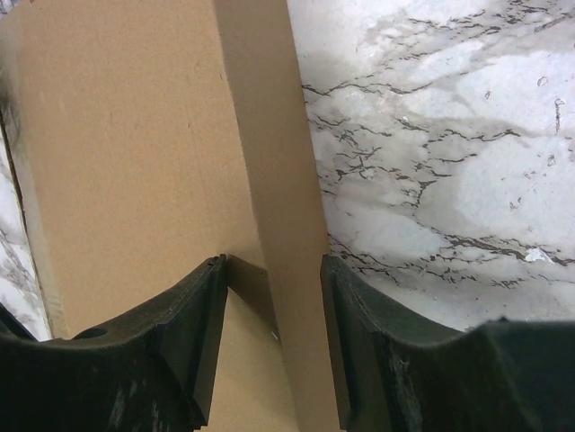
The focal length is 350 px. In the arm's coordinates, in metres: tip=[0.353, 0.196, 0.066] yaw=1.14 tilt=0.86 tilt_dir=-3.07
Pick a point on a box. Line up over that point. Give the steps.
Box: pixel (154, 114)
Where the gripper would land: (276, 264)
Offset right in the image ≈ -0.049 m
Offset up in the image ≈ 0.064 m
Image right, in the arm's axes = (cos(yaw), sin(yaw)) = (cos(1.14), sin(1.14)) = (0.418, 0.909)
Image up, in the arm's axes = (-sin(yaw), cos(yaw)) = (-0.909, 0.418)
Move = offset right × image right + offset up × image up = -0.049 × (0.418, 0.909) + 0.064 × (-0.909, 0.418) = (-0.079, -0.018) m
Target = tip + move = (0.353, 0.196) + (-0.079, -0.018) = (0.274, 0.178) m
Distance to move = √((-0.079)² + (-0.018)²) = 0.081 m
Already lined up (within 0.02 m)? 0.081 ≥ 0.02, so no
